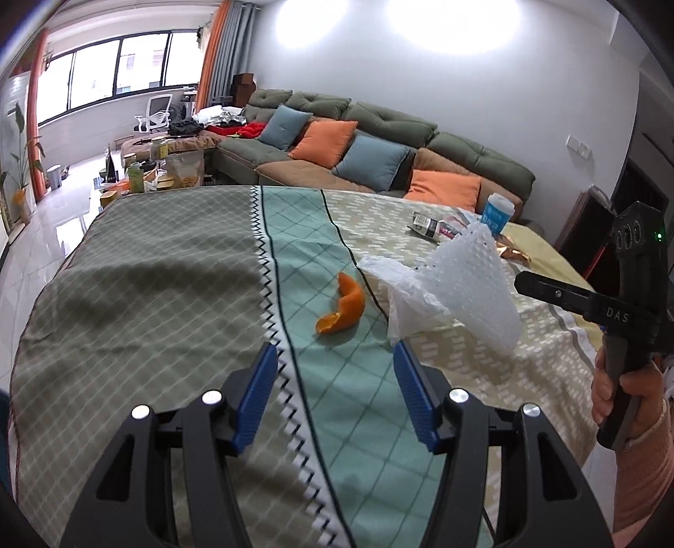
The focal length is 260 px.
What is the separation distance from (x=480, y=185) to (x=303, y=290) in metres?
1.355

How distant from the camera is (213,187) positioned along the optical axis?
0.289m

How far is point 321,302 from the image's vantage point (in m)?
0.206

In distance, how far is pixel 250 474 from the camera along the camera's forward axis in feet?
0.316

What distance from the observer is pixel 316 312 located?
19.7 cm

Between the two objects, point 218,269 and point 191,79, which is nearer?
point 218,269

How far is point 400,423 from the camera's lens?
0.139 metres

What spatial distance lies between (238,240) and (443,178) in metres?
1.327

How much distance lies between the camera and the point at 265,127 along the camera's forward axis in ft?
6.570

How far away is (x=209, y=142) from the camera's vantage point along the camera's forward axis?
1.777 meters

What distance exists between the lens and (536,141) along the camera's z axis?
1080 millimetres

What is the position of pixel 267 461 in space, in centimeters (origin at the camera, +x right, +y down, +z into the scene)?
(-3.5, 9.0, 10.3)

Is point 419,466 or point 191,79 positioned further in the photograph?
point 191,79

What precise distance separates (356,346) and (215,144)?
229.6 centimetres

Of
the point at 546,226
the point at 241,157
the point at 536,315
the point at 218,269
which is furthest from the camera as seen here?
the point at 241,157

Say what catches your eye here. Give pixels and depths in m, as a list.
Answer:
- littered tablecloth (177, 261): 0.176 m

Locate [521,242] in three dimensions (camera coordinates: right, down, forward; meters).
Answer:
(0.398, -0.084, 0.458)

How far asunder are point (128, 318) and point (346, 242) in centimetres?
22.7
